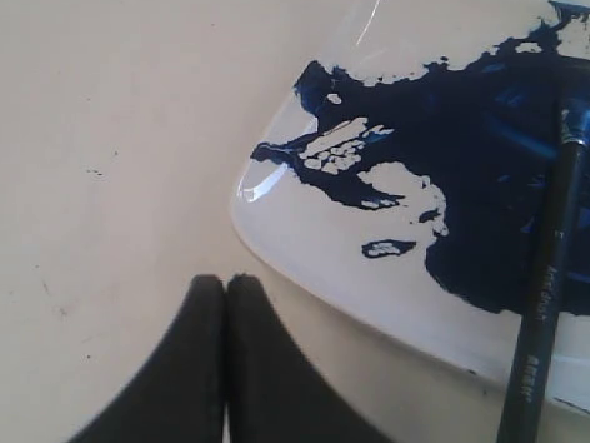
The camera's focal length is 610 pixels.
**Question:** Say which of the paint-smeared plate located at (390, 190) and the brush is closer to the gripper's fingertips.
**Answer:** The paint-smeared plate

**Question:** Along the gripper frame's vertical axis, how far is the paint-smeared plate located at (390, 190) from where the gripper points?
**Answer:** 1.8 inches down

